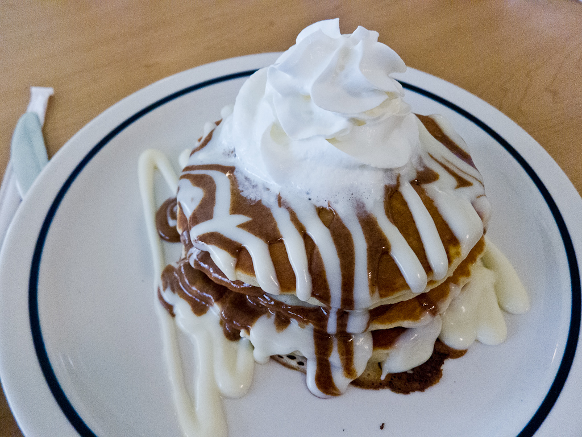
Side to side, the width of the swirled whipped cream peak at (325, 118) is about 64 millimetres.
The distance of the swirled whipped cream peak at (325, 118) from the brown syrup swirl at (167, 221) is about 100 millimetres.
In the depth comparison of the swirled whipped cream peak at (325, 118) and the brown syrup swirl at (167, 221), the closer one is the swirled whipped cream peak.
